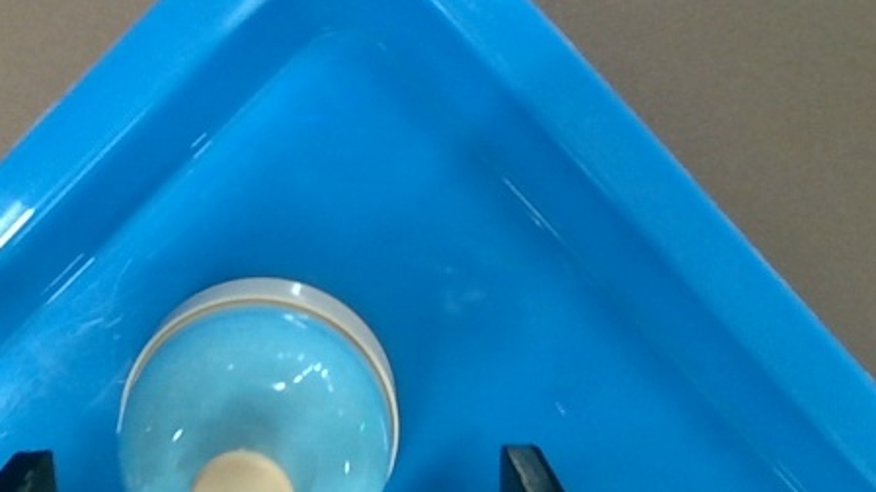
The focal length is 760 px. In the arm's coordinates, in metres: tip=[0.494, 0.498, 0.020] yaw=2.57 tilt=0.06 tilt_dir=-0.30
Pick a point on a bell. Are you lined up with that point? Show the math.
Bell: at (260, 428)
Going straight down, the gripper lands at: (278, 461)
Error right in the image ≈ -0.001 m
Error up in the image ≈ 0.013 m
Image right, in the arm's axes = (cos(yaw), sin(yaw)) = (cos(2.57), sin(2.57)) = (-0.841, 0.541)
Image up, in the arm's axes = (-sin(yaw), cos(yaw)) = (-0.541, -0.841)
Move = error right × image right + error up × image up = -0.001 × (-0.841, 0.541) + 0.013 × (-0.541, -0.841) = (-0.006, -0.011) m
New position = tip + move = (0.494, 0.498) + (-0.006, -0.011) = (0.488, 0.487) m
Length of the move = √((-0.006)² + (-0.011)²) = 0.013 m
Lined up (within 0.02 m)? 0.013 < 0.02, so yes
